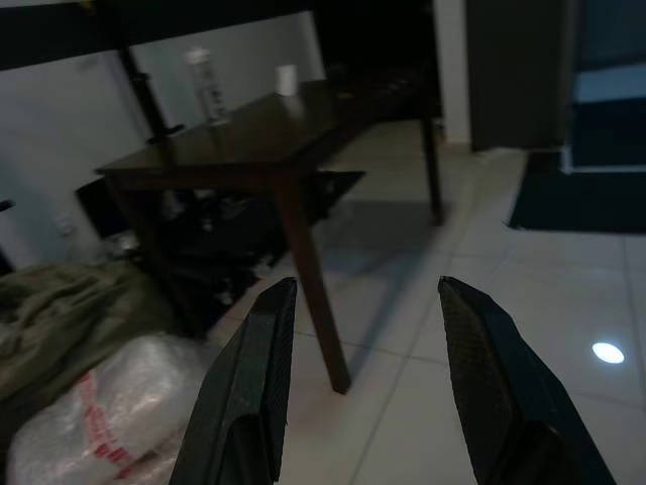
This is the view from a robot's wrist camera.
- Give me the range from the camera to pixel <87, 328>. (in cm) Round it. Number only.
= 107
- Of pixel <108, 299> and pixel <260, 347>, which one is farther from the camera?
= pixel <108, 299>
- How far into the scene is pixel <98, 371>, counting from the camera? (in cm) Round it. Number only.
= 104
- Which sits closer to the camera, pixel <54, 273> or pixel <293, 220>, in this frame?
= pixel <293, 220>
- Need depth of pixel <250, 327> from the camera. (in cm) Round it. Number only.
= 8
